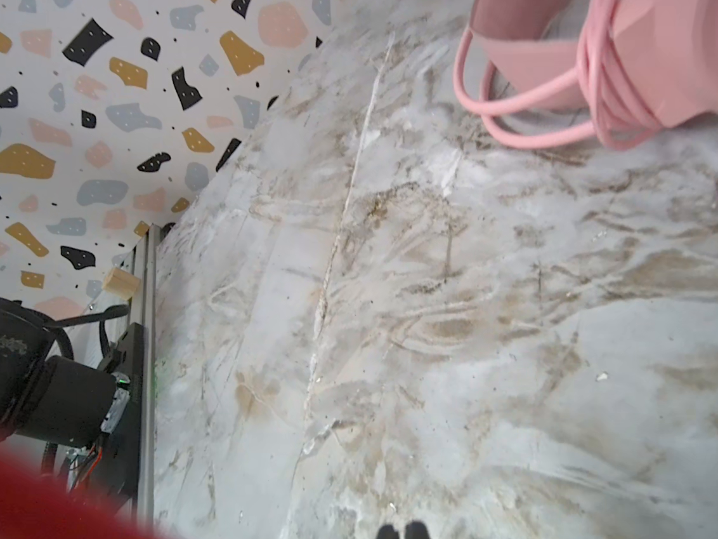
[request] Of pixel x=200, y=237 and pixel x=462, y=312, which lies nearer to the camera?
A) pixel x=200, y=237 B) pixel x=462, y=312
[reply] B)
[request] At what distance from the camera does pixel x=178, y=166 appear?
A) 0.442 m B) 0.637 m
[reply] B)
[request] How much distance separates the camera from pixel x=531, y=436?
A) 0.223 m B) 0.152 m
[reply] B)
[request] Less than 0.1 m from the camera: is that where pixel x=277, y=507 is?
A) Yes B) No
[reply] B)
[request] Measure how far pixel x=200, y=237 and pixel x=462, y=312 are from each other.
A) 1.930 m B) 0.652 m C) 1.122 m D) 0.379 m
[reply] D)
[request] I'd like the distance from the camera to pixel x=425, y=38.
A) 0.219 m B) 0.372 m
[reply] B)
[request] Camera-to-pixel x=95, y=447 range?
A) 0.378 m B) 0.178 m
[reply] A)
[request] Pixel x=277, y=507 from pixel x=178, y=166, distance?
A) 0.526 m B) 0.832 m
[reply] A)
